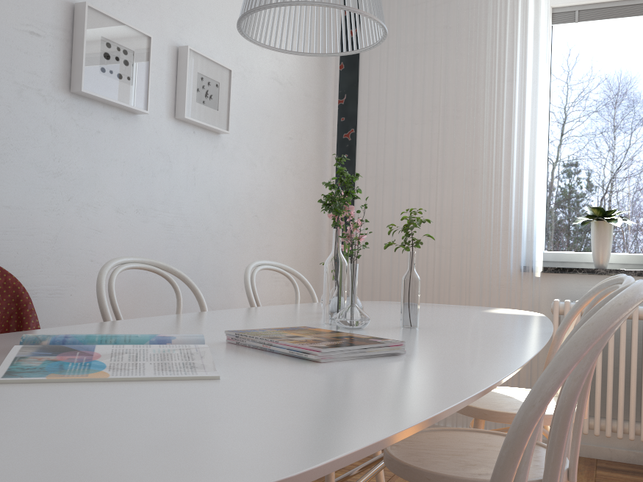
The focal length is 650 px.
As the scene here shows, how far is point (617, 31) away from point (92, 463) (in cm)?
367

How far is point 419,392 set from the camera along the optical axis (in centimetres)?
79

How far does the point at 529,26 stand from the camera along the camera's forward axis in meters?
3.30

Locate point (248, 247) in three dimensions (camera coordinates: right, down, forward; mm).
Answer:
(-334, 29, 2981)

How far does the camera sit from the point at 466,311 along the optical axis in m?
2.20

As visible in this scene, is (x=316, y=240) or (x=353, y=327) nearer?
(x=353, y=327)

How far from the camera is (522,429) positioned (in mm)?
642

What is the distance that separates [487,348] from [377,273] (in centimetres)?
239

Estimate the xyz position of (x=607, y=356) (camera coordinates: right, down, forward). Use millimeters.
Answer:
(1410, 571, 3167)

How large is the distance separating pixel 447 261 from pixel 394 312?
150cm

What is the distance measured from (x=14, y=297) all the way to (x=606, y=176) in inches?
118

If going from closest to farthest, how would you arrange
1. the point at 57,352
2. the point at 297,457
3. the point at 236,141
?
the point at 297,457
the point at 57,352
the point at 236,141

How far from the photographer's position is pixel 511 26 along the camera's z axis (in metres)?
3.34

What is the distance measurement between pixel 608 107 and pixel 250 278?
2289 millimetres

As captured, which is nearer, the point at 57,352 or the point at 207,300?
the point at 57,352

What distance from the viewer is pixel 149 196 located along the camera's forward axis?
92.7 inches

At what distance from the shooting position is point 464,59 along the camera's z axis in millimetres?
3453

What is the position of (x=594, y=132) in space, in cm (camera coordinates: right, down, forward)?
(147, -58, 347)

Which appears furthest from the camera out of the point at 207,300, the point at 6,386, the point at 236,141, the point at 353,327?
the point at 236,141

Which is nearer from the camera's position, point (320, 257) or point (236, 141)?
point (236, 141)

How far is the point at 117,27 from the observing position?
213 cm

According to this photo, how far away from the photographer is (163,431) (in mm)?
580

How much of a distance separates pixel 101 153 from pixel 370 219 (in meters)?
1.80
